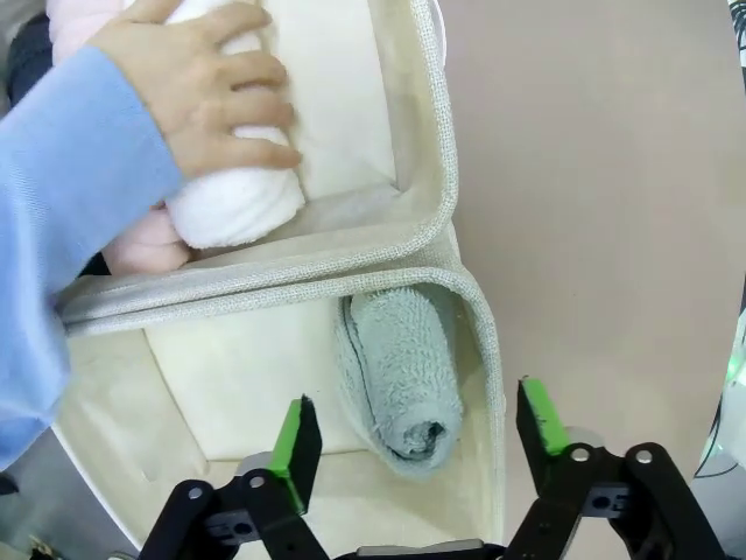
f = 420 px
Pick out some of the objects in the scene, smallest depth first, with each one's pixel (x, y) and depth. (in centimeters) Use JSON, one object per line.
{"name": "rolled pink towel", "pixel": [153, 244], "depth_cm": 22.3}
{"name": "beige fabric storage bin", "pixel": [374, 133], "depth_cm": 27.5}
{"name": "beige fabric storage bin", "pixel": [156, 399], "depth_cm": 33.3}

